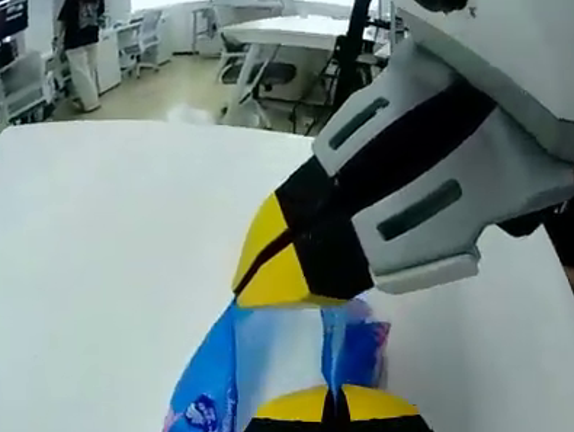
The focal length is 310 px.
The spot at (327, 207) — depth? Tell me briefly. Approximately 10.5 cm.
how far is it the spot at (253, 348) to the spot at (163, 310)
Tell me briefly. Looks like 7.3 cm.
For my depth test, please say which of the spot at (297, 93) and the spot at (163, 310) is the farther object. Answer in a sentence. I'd go with the spot at (297, 93).
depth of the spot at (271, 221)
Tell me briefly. Estimated at 12.0 cm.
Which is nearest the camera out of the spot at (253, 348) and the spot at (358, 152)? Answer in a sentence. The spot at (358, 152) is nearer.
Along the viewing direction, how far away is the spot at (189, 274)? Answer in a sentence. The camera is 23.0 cm from the spot at (189, 274).
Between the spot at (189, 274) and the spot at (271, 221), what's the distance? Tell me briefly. About 13.7 cm, straight-line.
